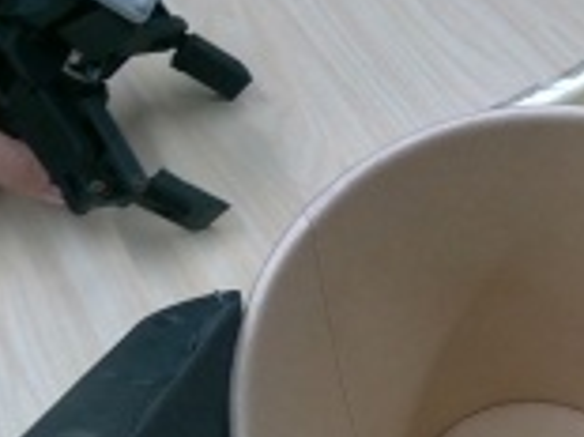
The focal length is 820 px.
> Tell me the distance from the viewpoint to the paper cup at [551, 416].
15.4 cm.
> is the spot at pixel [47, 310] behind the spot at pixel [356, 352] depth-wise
Yes.
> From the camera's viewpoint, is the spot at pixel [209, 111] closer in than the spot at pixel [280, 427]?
No.
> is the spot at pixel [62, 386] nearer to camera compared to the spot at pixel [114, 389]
No.
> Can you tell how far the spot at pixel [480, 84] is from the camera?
47.6 cm.
